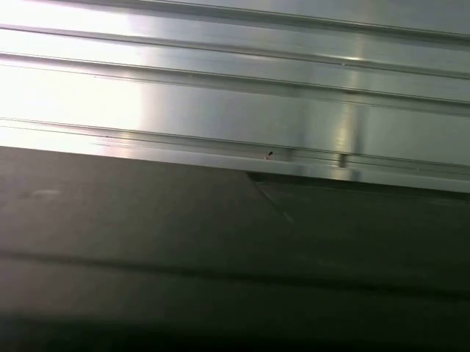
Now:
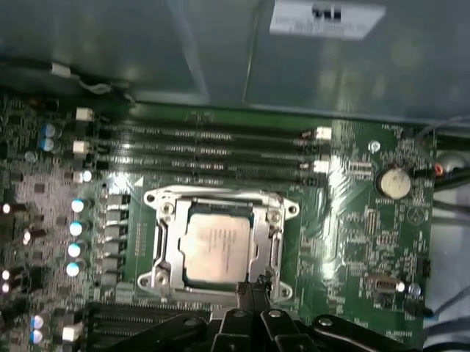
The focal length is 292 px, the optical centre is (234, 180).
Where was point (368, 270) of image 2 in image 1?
out of view
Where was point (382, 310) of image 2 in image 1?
out of view
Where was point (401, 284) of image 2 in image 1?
out of view
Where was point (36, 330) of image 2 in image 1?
out of view
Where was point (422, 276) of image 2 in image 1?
out of view
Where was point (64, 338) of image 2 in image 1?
out of view
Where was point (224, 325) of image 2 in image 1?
on the gripper
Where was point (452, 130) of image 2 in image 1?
out of view
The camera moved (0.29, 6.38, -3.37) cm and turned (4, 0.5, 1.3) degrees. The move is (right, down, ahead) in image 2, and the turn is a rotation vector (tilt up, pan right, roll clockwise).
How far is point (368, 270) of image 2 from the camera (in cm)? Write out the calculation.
Match in image 1: out of view, so can't triangulate
Depth by eye ≈ 19.8 cm
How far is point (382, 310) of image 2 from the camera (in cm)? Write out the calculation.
Match in image 1: out of view, so can't triangulate
Depth by eye ≈ 19.8 cm
